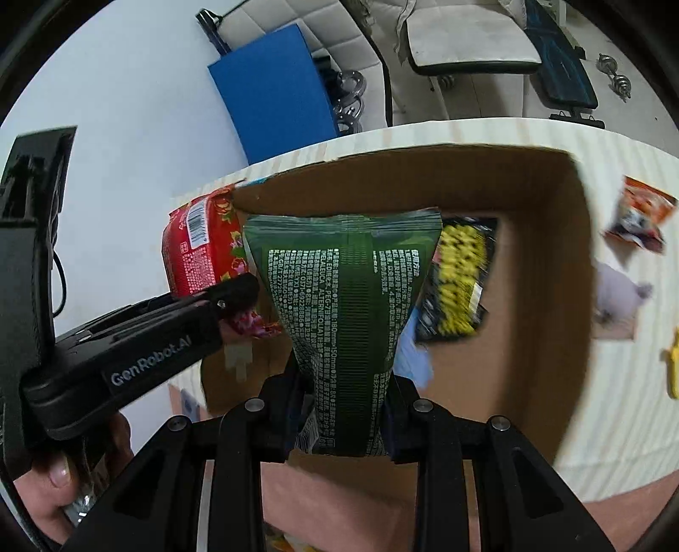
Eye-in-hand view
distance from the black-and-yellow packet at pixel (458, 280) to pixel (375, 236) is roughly fifteen centimetres
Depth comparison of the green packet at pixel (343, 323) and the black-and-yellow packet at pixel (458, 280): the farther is the black-and-yellow packet.
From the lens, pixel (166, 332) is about eight centimetres away.
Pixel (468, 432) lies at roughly seven centimetres from the camera.
